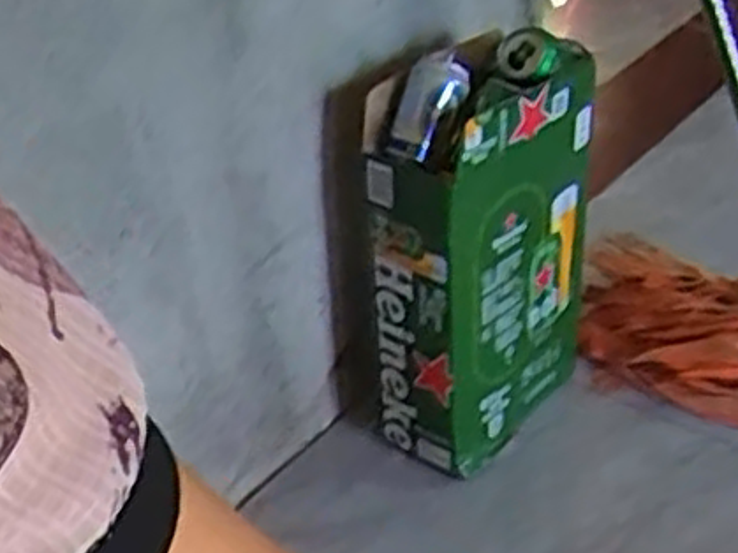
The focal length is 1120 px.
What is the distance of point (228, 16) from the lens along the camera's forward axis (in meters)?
1.090

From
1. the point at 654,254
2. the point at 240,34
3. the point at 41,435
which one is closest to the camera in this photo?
the point at 41,435

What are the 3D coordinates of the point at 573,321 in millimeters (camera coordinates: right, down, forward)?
(282, 62, 1535)

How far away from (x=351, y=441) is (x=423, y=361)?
0.667ft

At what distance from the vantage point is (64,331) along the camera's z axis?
0.812 ft

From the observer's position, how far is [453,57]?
1.198 metres

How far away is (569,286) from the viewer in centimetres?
139.1

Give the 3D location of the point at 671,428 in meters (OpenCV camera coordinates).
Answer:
(0.387, 0.195, 1.421)

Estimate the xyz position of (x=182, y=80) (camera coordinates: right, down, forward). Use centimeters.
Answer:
(-17.1, -18.0, 102.8)

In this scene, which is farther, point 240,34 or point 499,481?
point 499,481

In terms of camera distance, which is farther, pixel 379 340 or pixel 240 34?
pixel 379 340

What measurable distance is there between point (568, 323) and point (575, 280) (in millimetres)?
129

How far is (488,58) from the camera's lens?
1223 mm

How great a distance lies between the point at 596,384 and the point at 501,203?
37.4 cm

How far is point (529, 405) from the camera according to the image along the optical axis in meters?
1.413

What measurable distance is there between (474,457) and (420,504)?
8.6cm

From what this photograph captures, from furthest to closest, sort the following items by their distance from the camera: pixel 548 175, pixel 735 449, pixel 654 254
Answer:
pixel 654 254 > pixel 735 449 > pixel 548 175

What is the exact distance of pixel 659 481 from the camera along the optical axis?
1362 mm

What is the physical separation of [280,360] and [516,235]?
31.0 cm

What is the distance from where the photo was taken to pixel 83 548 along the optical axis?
0.235 m

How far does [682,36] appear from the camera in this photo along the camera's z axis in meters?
2.531

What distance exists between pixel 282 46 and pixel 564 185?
14.50 inches

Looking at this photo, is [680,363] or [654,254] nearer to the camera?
[680,363]
